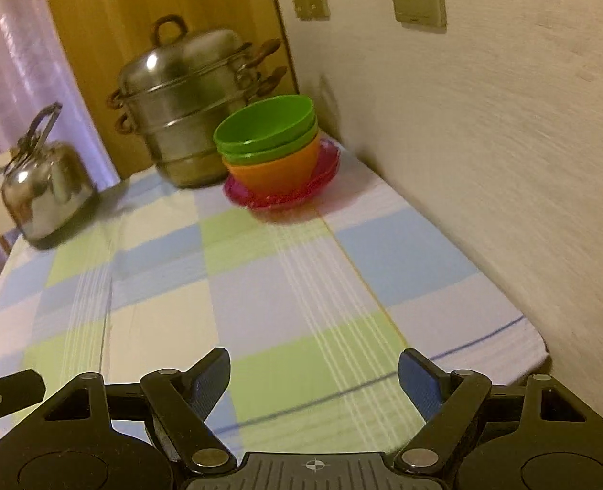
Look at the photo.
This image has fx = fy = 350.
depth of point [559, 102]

18.6cm

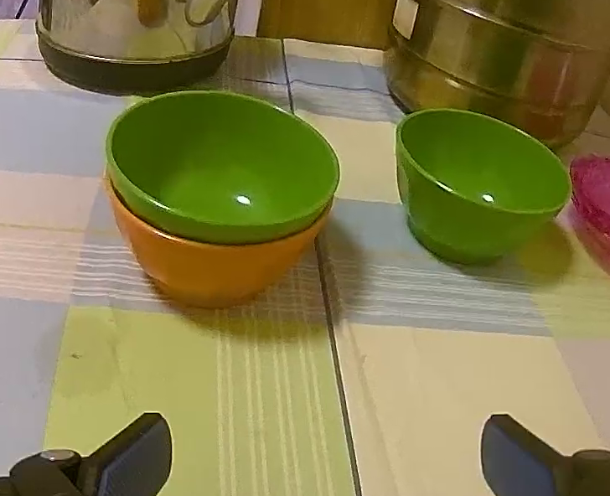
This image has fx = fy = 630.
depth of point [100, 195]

48.8cm

